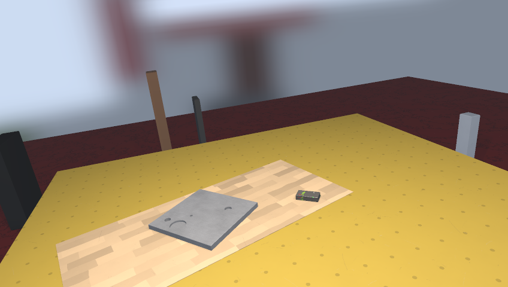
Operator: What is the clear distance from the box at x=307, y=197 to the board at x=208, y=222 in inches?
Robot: 3.7
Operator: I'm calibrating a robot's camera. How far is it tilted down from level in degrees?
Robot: 20
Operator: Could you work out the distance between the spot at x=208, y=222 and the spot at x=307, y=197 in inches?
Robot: 9.4
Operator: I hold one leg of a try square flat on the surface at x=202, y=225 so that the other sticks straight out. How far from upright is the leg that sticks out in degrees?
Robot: 0
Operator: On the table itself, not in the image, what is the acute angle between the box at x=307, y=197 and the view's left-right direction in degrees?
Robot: 22
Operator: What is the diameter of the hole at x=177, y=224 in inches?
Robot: 1.4
